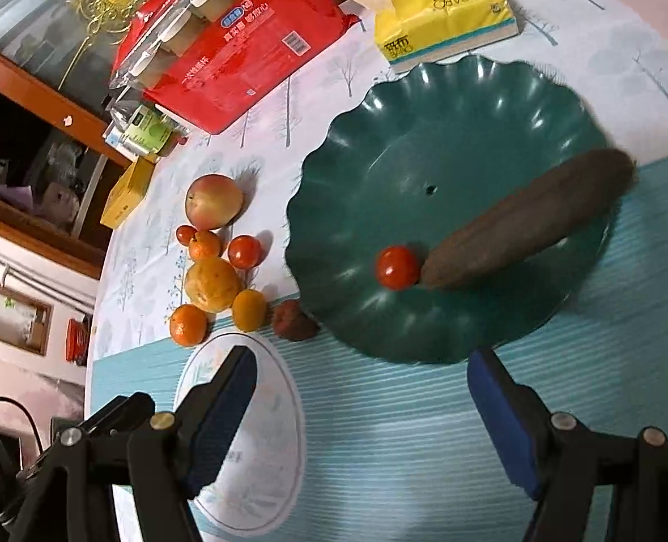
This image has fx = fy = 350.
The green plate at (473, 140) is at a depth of twenty-three centimetres.
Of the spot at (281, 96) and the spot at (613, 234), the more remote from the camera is the spot at (281, 96).
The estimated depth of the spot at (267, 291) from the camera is thirty-one centimetres.
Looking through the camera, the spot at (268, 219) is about thirty-five centimetres away.
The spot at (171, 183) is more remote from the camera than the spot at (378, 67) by twenty-four centimetres.
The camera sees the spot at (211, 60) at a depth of thirty-nine centimetres.
